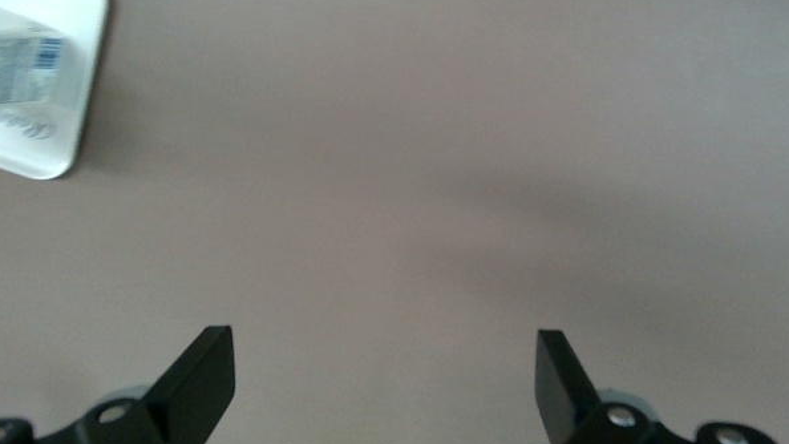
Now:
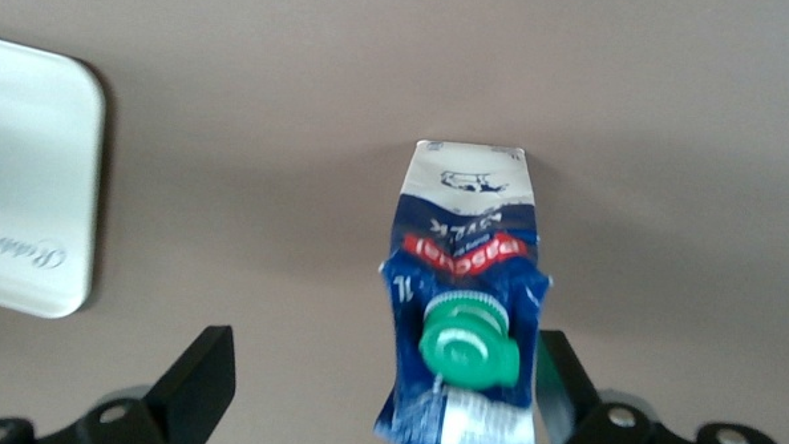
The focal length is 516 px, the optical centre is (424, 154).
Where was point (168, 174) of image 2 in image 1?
[154, 69]
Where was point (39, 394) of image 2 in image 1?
[12, 250]
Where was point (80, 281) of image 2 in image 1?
[66, 152]
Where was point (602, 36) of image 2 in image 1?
out of view
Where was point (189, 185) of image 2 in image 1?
[171, 79]
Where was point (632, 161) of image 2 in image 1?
[507, 90]
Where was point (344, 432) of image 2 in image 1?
[276, 291]
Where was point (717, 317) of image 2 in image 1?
[558, 209]
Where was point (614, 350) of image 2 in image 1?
[485, 231]
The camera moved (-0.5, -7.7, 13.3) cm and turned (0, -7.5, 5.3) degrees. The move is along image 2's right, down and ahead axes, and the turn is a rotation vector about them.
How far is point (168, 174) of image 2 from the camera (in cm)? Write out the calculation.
Same point in image 1: (154, 69)
Lens distortion: small
Without the rotation = (154, 69) rotated by (0, 7.5, -5.3) degrees = (229, 95)
Shift in y = 95 − 174 = -79 px
Pixels from centre = 95 − 154 = -59 px
Depth = (focal length × move down − pixels from centre × move ahead) ÷ shift = (516 × (-7.7) − (-59) × 13.3) ÷ (-79) = (-3973.2 − (-784.7)) ÷ (-79) = -3188.5 ÷ (-79) = 40.4 cm
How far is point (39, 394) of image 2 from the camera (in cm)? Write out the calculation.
Same point in image 1: (12, 250)
Lens distortion: small
Without the rotation = (12, 250) rotated by (0, 7.5, -5.3) degrees = (122, 273)
Shift in y = 273 − 394 = -121 px
Pixels from centre = 273 − 154 = 119 px
Depth = (focal length × move down − pixels from centre × move ahead) ÷ shift = (516 × (-7.7) − 119 × 13.3) ÷ (-121) = (-3973.2 − 1582.7) ÷ (-121) = -5555.9 ÷ (-121) = 45.9 cm
